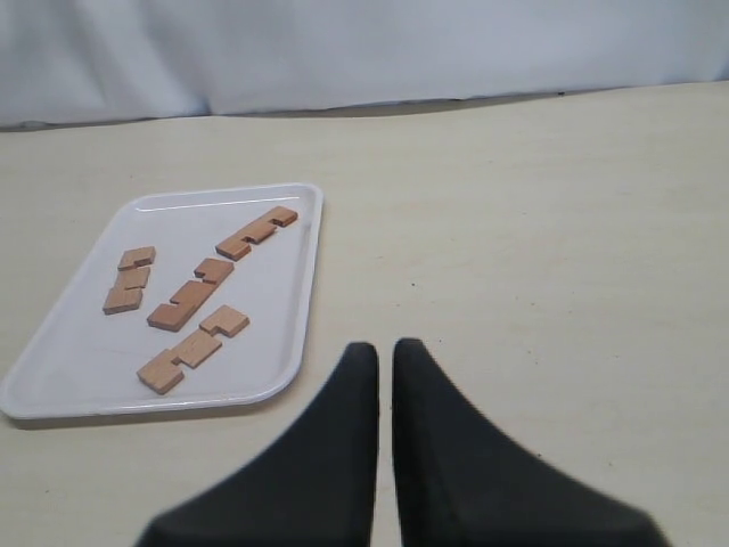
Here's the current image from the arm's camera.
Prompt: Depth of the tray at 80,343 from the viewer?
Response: Depth: 0.388 m.

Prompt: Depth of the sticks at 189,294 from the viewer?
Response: Depth: 0.416 m.

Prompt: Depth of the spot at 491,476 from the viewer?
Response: Depth: 0.065 m.

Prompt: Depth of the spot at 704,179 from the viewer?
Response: Depth: 0.496 m.

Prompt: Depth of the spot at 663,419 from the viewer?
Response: Depth: 0.309 m.

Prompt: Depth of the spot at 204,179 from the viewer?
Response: Depth: 0.567 m.

